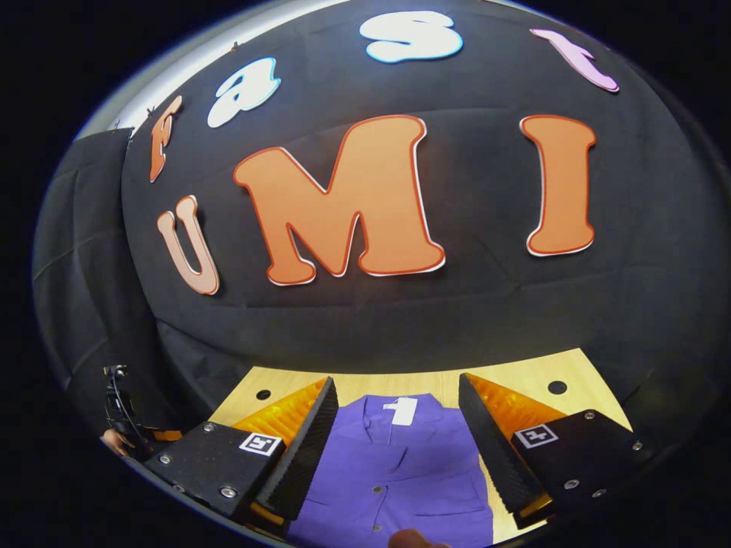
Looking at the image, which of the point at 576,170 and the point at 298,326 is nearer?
the point at 576,170

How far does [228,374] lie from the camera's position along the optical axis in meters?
0.741

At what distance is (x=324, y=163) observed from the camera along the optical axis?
0.362m

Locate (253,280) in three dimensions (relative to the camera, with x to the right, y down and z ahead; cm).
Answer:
(-26.1, 1.5, 52.7)

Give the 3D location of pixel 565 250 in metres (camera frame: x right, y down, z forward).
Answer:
(0.377, -0.056, 0.351)

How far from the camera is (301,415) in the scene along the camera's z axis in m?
0.098

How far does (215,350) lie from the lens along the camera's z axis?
0.719 meters

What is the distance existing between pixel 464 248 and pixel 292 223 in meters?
0.311

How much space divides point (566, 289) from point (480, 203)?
301 millimetres

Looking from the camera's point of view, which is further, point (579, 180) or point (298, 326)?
point (298, 326)

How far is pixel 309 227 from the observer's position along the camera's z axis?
0.425m

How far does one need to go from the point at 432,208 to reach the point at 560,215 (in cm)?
23.8

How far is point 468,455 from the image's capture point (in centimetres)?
31.9

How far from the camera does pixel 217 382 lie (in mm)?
734

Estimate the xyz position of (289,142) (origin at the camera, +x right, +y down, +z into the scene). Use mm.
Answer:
(-138, -259, 357)

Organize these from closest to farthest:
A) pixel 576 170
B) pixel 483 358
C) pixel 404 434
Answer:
1. pixel 576 170
2. pixel 404 434
3. pixel 483 358

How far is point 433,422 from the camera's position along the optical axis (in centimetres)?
43.8

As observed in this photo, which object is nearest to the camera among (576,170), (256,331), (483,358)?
(576,170)

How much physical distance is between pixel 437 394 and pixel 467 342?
0.587 feet

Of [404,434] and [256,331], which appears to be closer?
[404,434]

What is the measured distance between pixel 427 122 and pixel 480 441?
0.418 m

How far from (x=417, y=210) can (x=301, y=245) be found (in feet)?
0.729

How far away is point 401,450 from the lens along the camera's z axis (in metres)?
0.377
